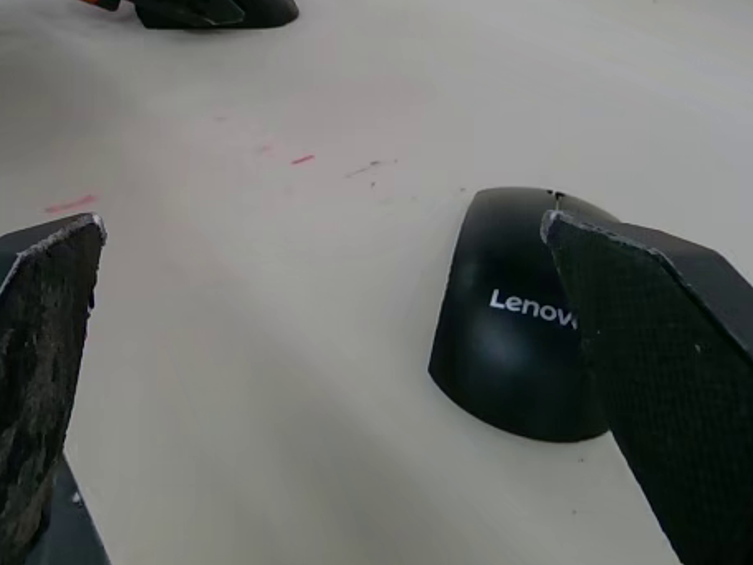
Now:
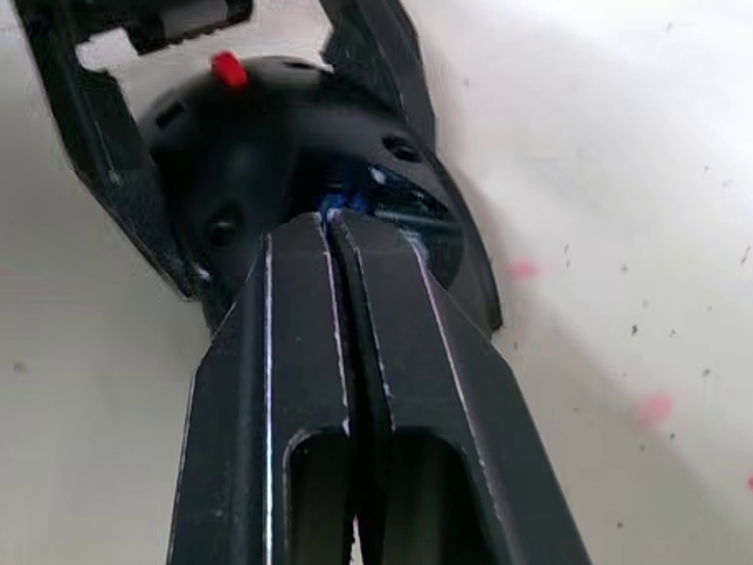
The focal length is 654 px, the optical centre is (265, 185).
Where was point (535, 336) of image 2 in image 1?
[230, 140]
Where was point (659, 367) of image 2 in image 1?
[278, 145]
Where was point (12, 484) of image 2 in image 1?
out of view
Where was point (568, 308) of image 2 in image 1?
[245, 132]
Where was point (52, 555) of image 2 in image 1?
[8, 209]
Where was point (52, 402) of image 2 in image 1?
[1, 170]
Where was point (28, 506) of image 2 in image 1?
out of view
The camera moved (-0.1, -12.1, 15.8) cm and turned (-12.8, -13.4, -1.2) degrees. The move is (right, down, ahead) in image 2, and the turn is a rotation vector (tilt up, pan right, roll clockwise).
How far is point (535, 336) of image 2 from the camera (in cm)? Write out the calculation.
Same point in image 1: (230, 140)
Lens distortion: small
Without the rotation = (230, 140) rotated by (12.8, 13.4, 1.2) degrees = (389, -13)
Disparity in y = -13 − 336 = -349 px
Pixels from centre = -13 − 185 = -198 px
Depth = (focal length × move down − pixels from centre × move ahead) ÷ disparity = (654 × (-12.1) − (-198) × 15.8) ÷ (-349) = (-7913.4 − (-3128.4)) ÷ (-349) = -4785 ÷ (-349) = 13.7 cm
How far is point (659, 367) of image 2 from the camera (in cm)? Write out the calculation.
Same point in image 1: (278, 145)
Lens distortion: small
Without the rotation = (278, 145) rotated by (12.8, 13.4, 1.2) degrees = (442, -9)
Disparity in y = -9 − 367 = -376 px
Pixels from centre = -9 − 185 = -194 px
Depth = (focal length × move down − pixels from centre × move ahead) ÷ disparity = (654 × (-12.1) − (-194) × 15.8) ÷ (-376) = (-7913.4 − (-3065.2)) ÷ (-376) = -4848.2 ÷ (-376) = 12.9 cm
